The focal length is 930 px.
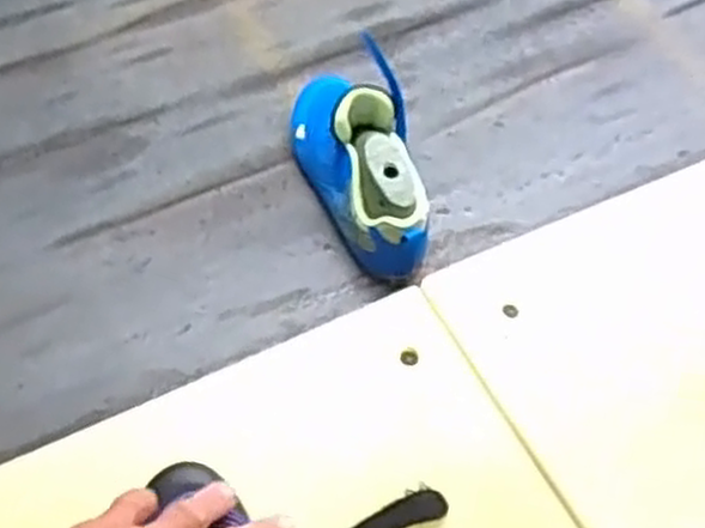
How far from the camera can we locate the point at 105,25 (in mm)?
889

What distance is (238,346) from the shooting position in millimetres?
681

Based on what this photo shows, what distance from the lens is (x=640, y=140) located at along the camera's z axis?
82.3cm

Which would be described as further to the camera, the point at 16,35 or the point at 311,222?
the point at 16,35

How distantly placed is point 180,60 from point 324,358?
36.8 centimetres

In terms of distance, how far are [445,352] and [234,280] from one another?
0.19 metres

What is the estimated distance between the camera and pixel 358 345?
0.62 m

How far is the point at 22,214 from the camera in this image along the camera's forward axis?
73.6 centimetres

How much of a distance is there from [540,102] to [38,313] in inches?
18.35

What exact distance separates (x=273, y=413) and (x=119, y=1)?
20.04 inches

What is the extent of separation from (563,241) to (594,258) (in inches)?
0.97

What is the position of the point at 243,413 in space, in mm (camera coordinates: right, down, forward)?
(-68, 94, 587)

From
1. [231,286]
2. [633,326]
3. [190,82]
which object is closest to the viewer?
[633,326]

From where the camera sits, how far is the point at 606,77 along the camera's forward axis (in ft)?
2.85

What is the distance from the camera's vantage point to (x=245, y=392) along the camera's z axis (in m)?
0.60

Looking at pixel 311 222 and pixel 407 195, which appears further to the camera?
pixel 311 222

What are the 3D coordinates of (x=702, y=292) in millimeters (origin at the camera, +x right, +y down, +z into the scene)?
(242, 20, 645)

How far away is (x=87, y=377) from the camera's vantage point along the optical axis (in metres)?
0.66

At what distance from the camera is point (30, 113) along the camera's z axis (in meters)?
0.81

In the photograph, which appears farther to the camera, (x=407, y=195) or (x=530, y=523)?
(x=407, y=195)

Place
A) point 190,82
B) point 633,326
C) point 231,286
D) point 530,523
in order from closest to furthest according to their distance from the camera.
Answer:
1. point 530,523
2. point 633,326
3. point 231,286
4. point 190,82

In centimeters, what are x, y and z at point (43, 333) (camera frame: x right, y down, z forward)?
(-22.2, 5.0, 67.4)

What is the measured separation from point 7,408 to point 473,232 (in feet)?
1.22
